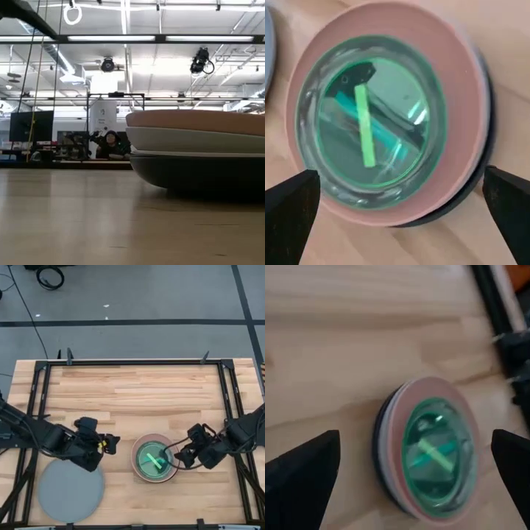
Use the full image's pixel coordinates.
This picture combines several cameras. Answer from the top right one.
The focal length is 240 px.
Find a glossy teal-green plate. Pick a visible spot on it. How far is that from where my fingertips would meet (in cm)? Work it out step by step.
Where the fingertips would meet: at (405, 175), depth ≈ 10.9 cm
Glossy teal-green plate: at (369, 117), depth ≈ 22.3 cm
Forward = object depth - fingertip depth = 22.3 - 10.9 = 11.4 cm
Right of the fingertips ≈ -2.3 cm
Down from the fingertips ≈ -3.4 cm
Straight-line distance = √(forward² + right² + down²) = √(11.4² + (-2.3)² + (-3.4)²) = 12.1 cm
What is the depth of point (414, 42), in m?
0.193
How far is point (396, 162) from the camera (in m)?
0.204
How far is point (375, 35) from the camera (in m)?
0.208
